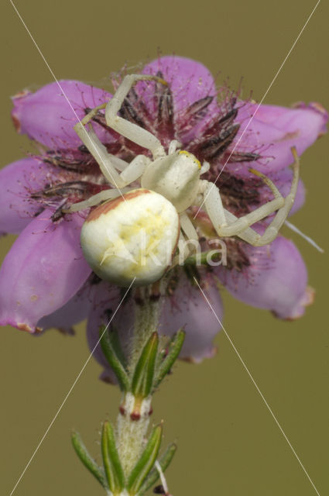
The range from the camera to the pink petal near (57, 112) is 2.8 in.
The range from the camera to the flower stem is 2.7 in.
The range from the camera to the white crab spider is 2.6 in.
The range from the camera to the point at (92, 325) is 2.9 in.
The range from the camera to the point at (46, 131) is 2.8 in.
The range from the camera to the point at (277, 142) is 2.8 in.
